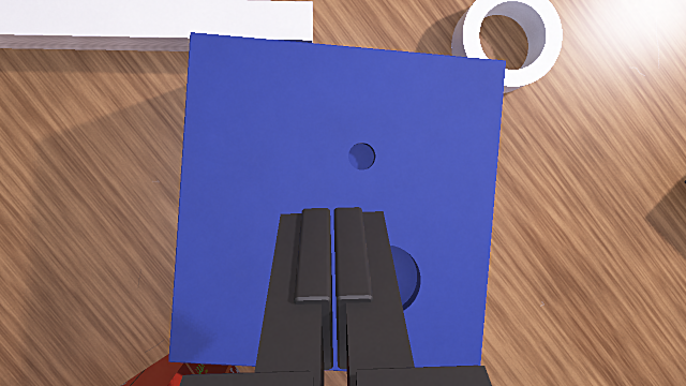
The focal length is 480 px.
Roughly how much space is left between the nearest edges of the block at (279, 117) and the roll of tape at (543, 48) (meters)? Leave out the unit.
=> 0.007
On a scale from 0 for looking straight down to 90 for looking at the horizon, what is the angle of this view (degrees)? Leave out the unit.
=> 4
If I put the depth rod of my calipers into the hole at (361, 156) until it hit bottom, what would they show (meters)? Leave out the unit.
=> 0.005
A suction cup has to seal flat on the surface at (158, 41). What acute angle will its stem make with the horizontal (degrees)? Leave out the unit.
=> 1
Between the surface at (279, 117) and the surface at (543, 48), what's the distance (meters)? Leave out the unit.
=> 0.134
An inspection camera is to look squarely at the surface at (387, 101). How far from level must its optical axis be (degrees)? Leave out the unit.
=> 90
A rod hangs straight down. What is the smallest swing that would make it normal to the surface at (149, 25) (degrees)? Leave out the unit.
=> 0
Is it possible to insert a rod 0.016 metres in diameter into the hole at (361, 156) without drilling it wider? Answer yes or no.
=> No
